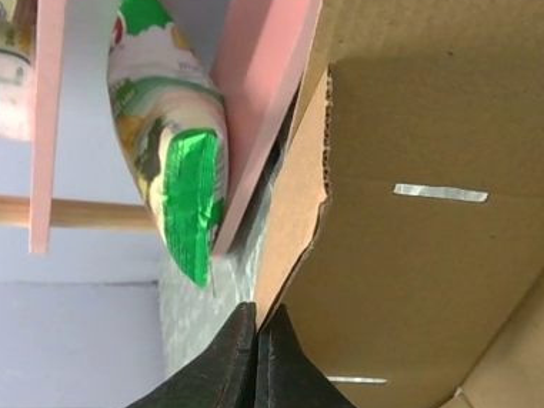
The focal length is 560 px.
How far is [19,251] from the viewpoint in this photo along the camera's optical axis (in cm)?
85.9

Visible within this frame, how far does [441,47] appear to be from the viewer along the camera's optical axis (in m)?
0.140

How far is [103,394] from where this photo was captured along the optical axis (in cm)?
83.1

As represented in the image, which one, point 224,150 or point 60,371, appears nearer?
point 224,150

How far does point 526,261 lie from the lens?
193 mm

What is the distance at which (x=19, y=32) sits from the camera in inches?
18.05

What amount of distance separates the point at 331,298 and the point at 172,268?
0.687m

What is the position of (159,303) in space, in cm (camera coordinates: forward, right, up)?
(92.6, -18.7, -16.5)

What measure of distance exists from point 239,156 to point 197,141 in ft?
0.220

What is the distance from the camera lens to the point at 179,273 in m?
0.801

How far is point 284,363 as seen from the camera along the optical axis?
0.321ft

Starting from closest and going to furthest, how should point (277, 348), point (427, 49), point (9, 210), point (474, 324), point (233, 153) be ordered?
point (277, 348)
point (427, 49)
point (474, 324)
point (233, 153)
point (9, 210)

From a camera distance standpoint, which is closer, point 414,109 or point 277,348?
point 277,348

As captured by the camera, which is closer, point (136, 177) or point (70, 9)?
point (136, 177)

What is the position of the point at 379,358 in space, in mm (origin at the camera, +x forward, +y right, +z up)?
(222, 43, -63)

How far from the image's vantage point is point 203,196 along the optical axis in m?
0.478

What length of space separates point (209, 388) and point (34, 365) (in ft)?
2.771

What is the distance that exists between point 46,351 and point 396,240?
79.7 centimetres

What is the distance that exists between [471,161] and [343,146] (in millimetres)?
39

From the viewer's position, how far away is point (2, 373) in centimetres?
80.5

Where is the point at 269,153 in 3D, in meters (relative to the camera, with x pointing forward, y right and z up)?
(0.498, -0.003, 0.044)

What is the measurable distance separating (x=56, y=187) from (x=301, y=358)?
732mm

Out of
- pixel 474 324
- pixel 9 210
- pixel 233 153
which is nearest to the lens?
pixel 474 324
